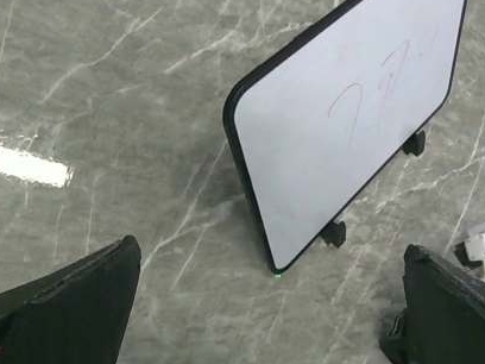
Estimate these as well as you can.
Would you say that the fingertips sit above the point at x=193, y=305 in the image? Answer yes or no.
Yes.

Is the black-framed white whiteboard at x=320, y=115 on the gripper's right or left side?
Confirmed: right.

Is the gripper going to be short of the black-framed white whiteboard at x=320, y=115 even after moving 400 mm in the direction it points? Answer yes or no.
no

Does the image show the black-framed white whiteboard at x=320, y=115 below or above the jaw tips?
The black-framed white whiteboard at x=320, y=115 appears above the jaw tips in the image.

